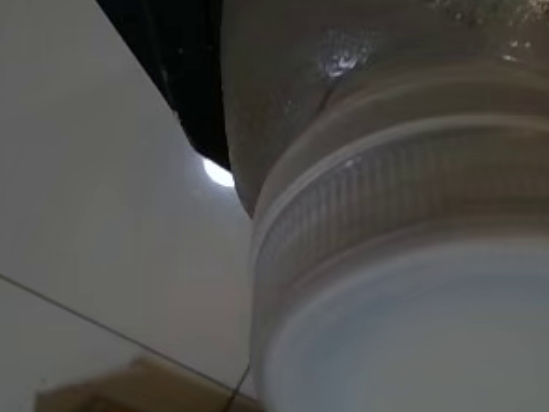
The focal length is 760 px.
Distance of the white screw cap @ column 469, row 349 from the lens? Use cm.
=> 6.3 centimeters from the camera.
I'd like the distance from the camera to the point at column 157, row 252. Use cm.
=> I'd say 84.6 centimeters.
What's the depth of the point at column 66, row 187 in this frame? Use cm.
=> Close to 84.6 centimeters.
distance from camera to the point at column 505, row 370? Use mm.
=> Looks like 65 millimeters.
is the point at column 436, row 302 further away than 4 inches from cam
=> No
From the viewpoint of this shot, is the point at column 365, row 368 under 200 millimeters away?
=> Yes
